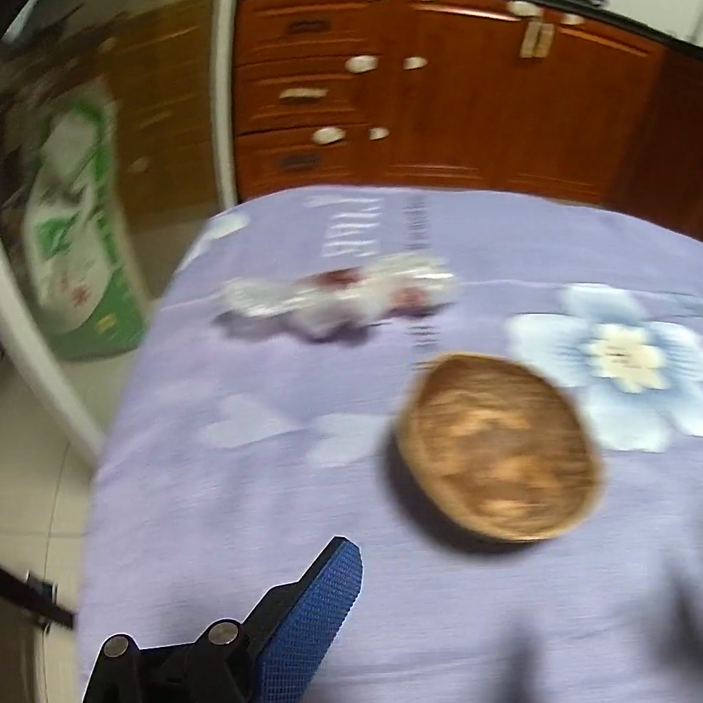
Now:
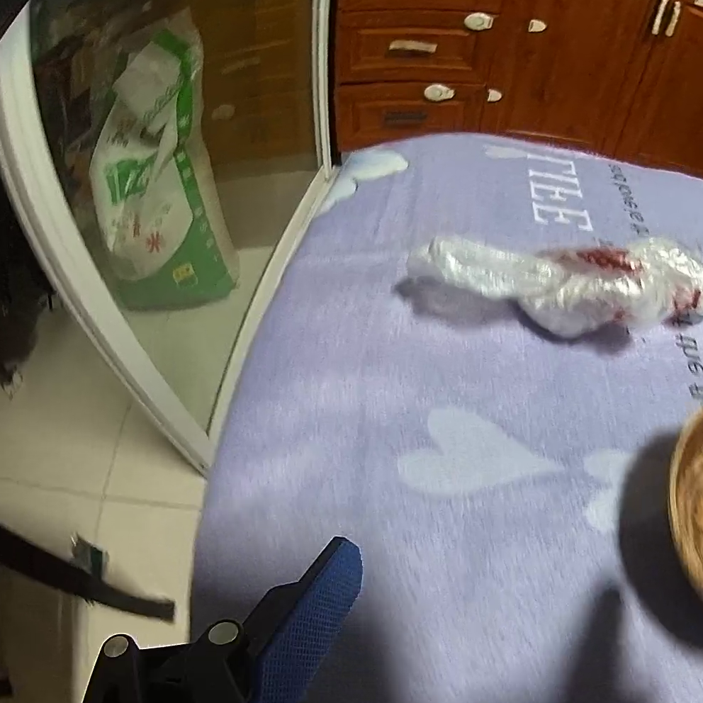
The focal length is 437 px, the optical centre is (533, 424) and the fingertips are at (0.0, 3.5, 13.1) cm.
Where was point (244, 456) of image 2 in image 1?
[116, 440]
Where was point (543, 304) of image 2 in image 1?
[297, 317]
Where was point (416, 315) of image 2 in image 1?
[227, 337]
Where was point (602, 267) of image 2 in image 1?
[330, 284]
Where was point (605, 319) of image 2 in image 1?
[338, 321]
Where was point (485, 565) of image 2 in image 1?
[245, 491]
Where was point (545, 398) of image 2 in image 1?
[299, 381]
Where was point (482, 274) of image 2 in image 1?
[260, 302]
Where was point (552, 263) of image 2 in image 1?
[306, 286]
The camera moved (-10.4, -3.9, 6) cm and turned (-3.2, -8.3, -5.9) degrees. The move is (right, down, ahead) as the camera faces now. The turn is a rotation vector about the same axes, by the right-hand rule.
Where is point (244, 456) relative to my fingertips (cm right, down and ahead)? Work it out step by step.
In image 1: (116, 440)
Lens distortion: too large to triangulate
Estimated depth ≈ 14.1 cm
Right of the camera ≈ -11.1 cm
Down from the camera ≈ 1.2 cm
Offset = (right, down, depth) - fingertips = (-11.1, 1.2, 14.1) - (0.0, 3.5, 13.1) = (-11.1, -2.3, 1.0) cm
Between the fingers? no
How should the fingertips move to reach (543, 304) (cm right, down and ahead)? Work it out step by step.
In image 1: (297, 317)
Lens distortion: too large to triangulate
Estimated depth ≈ 18.4 cm
Right of the camera = (x - centre x) × depth / focal length = (543 - 533) × 18.4 / 437 = 0.4 cm
Down from the camera = (y - centre y) × depth / focal length = (304 - 424) × 18.4 / 437 = -5.1 cm
Offset = (right, down, depth) - fingertips = (0.4, -5.1, 18.4) - (0.0, 3.5, 13.1) = (0.4, -8.6, 5.3) cm
Between the fingers? no
